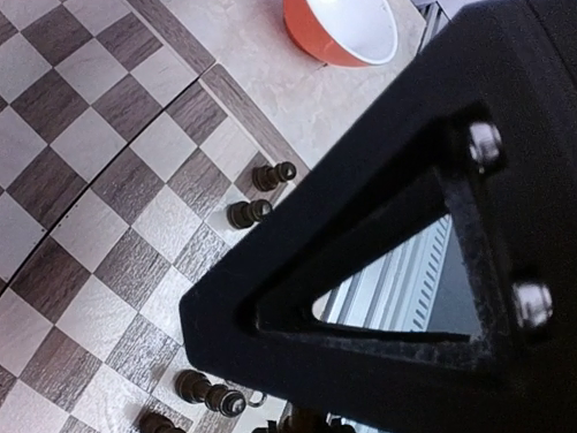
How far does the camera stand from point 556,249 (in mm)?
39

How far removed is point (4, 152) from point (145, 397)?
0.450 feet

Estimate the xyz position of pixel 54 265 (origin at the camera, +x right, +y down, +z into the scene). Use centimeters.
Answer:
(-10.7, 2.1, 16.5)

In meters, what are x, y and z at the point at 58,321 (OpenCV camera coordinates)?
(-0.105, 0.046, 0.161)

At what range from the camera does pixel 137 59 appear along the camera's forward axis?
8.17 inches

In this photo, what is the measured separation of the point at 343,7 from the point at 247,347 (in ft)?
1.160

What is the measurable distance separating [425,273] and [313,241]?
0.360 metres

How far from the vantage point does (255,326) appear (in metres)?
0.070

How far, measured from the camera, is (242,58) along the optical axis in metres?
0.290

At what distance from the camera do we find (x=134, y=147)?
0.655 ft

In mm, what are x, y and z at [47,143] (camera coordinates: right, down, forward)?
(-115, -36, 170)

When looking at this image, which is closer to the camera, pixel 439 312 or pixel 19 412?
pixel 19 412

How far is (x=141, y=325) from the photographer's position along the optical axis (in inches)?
7.36

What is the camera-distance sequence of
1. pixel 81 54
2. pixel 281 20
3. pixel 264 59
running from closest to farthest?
pixel 81 54 < pixel 264 59 < pixel 281 20

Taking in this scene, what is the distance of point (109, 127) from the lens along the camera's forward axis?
19.3 cm

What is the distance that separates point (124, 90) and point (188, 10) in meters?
0.105

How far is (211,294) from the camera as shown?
0.236ft

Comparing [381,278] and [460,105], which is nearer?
[460,105]

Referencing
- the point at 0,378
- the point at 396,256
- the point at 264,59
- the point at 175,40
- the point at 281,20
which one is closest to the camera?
the point at 0,378

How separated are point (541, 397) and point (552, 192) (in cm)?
2.4

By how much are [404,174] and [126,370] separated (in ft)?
0.568

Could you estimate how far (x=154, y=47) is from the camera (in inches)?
8.47

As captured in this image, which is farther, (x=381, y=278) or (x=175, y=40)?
(x=381, y=278)
